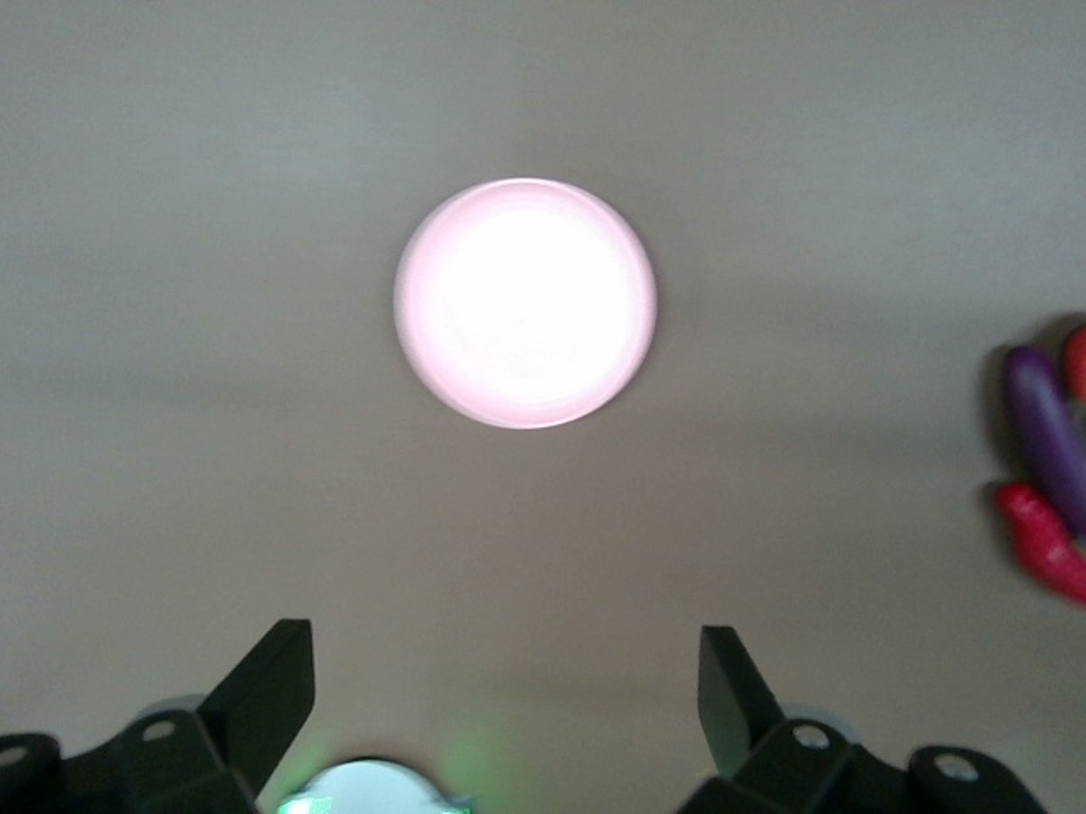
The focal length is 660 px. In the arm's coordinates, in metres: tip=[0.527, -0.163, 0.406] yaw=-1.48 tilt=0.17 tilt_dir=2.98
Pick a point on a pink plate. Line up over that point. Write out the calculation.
Pink plate: pixel (528, 304)
Spot straight below the gripper: (555, 367)
Gap right in the image ≈ -0.021 m
Gap up in the image ≈ 0.053 m
Image right, in the arm's axes = (cos(yaw), sin(yaw)) = (cos(-1.48), sin(-1.48)) = (0.091, -0.996)
Image up, in the arm's axes = (-sin(yaw), cos(yaw)) = (0.996, 0.091)
Move = gap right × image right + gap up × image up = -0.021 × (0.091, -0.996) + 0.053 × (0.996, 0.091) = (0.051, 0.026) m
Target = tip + move = (0.527, -0.163) + (0.051, 0.026) = (0.578, -0.137) m
Distance to move = √(0.051² + 0.026²) = 0.057 m
Lined up already (within 0.02 m)? 0.057 ≥ 0.02, so no
